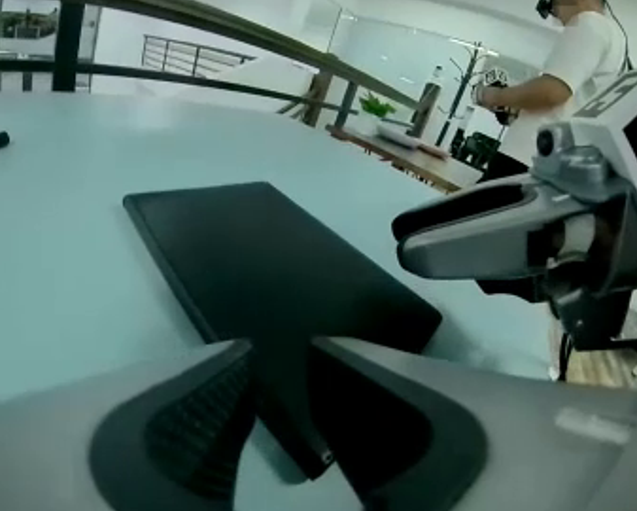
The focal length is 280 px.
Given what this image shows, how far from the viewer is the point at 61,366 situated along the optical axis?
0.096 meters

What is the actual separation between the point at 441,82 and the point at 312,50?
6.910 feet

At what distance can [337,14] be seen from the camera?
3553mm

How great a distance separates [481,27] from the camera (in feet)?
9.340

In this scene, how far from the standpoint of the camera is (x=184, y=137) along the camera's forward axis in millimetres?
380

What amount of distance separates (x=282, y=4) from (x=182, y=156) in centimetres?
420.2

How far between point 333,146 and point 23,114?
63.5 centimetres

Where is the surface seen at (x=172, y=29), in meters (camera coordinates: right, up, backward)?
(-2.652, 4.195, -3.868)

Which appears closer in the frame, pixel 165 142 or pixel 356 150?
pixel 165 142

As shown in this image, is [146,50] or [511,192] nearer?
[511,192]

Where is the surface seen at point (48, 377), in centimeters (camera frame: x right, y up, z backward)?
(-11.2, -5.9, -8.9)

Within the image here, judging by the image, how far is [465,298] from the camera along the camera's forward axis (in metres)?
0.274

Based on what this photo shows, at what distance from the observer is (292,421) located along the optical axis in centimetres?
11.6

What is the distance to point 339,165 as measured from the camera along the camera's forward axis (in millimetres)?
535

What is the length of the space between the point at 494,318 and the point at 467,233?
0.168 m

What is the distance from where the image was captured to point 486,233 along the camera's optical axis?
138mm

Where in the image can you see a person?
(579, 65)
